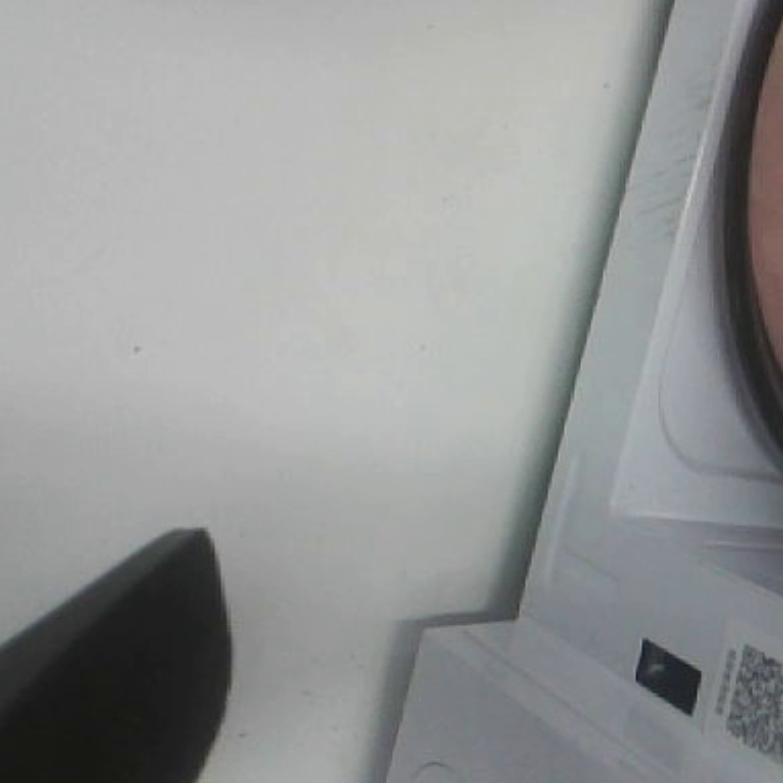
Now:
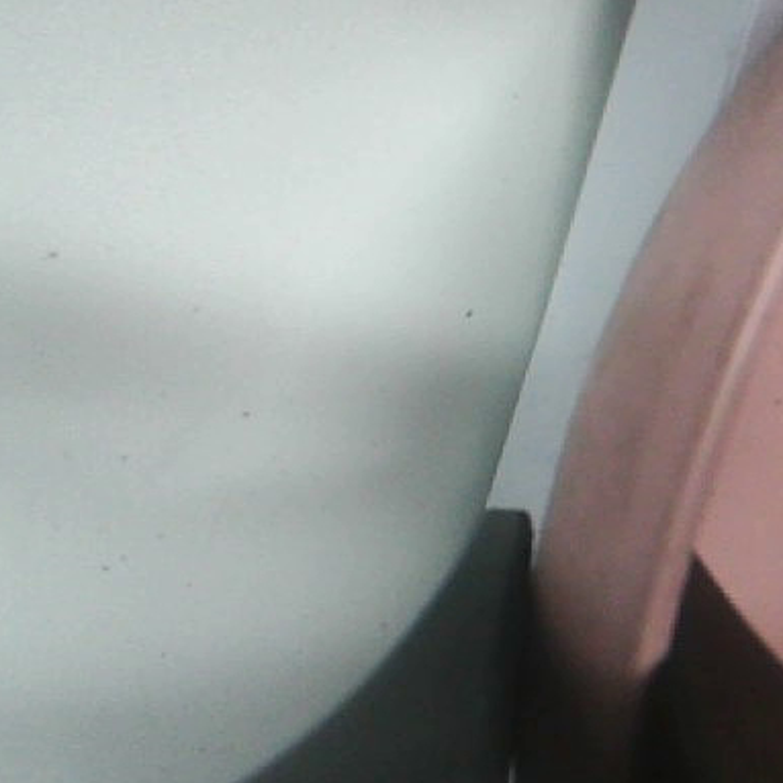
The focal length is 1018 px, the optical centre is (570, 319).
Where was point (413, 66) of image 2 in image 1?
out of view
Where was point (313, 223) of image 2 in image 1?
[549, 6]
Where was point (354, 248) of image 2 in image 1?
[567, 24]
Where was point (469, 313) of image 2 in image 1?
[618, 74]
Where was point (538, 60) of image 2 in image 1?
out of view
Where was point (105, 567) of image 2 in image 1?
[447, 181]
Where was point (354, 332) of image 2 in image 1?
[564, 73]
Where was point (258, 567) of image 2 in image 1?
[513, 201]
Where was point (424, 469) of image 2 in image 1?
[593, 163]
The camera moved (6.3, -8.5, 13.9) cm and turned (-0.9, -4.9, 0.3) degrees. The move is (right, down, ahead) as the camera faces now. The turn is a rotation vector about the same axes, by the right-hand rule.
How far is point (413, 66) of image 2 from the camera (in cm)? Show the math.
In image 1: out of view, so can't triangulate
Depth ≈ 17.8 cm
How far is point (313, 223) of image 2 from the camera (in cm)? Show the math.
In image 1: (549, 6)
Lens distortion: small
With the camera's turn undone = (549, 6) rotated by (0.9, 4.9, -0.3) degrees = (635, -12)
Parallax in x = 635 − 313 = 322 px
Pixels from centre = 635 − 570 = 65 px
Depth = (focal length × move right − pixels from centre × move ahead) / parallax = (1018 × 6.3 − 65 × 13.9) / 322 = (6413.4 − 903.5) / 322 = 5509.9 / 322 = 17.1 cm
